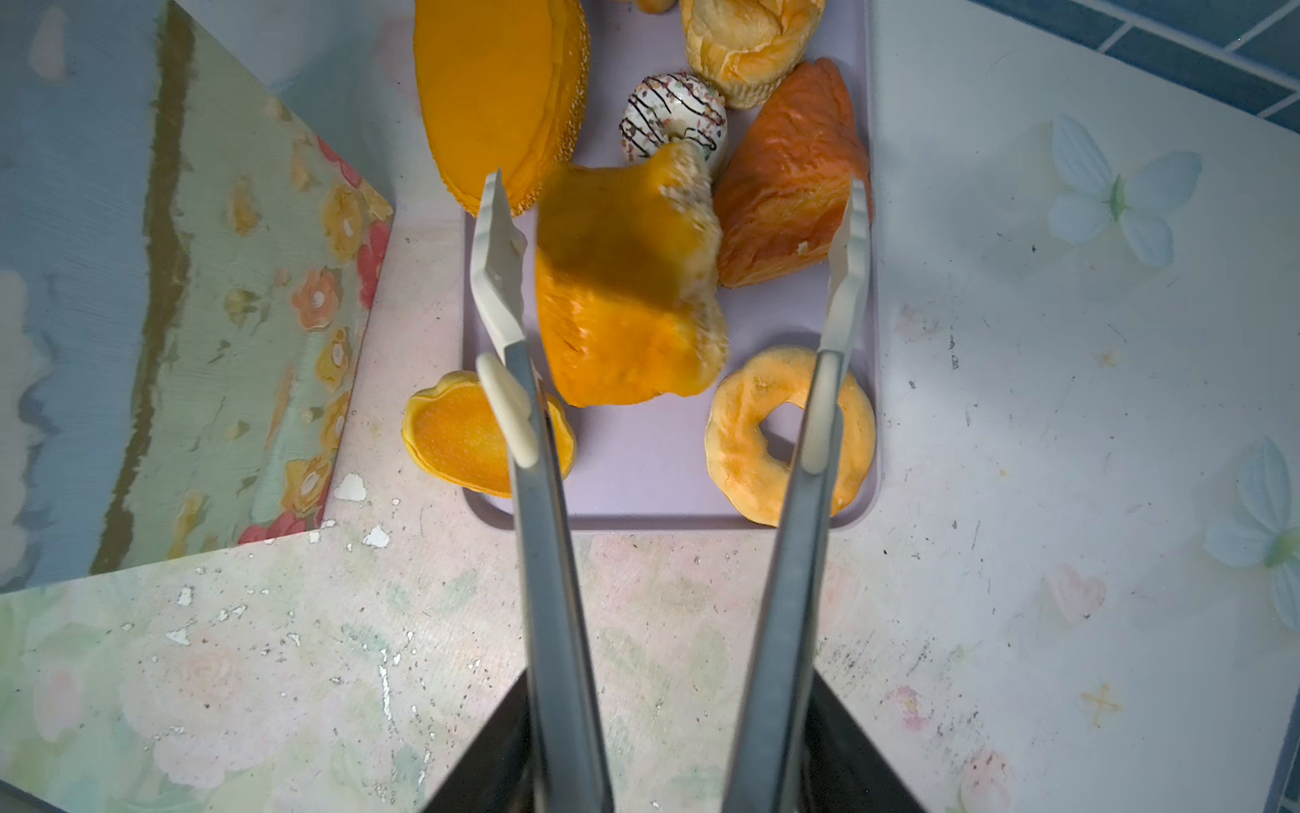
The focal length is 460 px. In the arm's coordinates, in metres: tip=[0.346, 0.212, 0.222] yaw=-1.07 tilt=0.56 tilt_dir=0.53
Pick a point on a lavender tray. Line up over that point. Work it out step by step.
Lavender tray: at (638, 484)
Where the gripper would land: (661, 538)
Offset right in the picture: about -0.015 m
Offset up in the picture: about 0.033 m
Picture right, in the arm's axes = (cos(yaw), sin(yaw)) = (cos(-1.07), sin(-1.07)) = (0.480, -0.877)
Picture up, in the arm's axes = (-sin(yaw), cos(yaw)) = (0.877, 0.480)
Move = offset right * picture right + offset up * picture up = -0.015 * (0.480, -0.877) + 0.033 * (0.877, 0.480) = (0.022, 0.029) m
Goal = tip + move = (0.346, 0.212) + (0.022, 0.029) = (0.368, 0.241) m
Distance to move = sqrt(0.022^2 + 0.029^2) = 0.036 m
Lined up to begin with (within 0.02 m)? 0.036 >= 0.02, so no
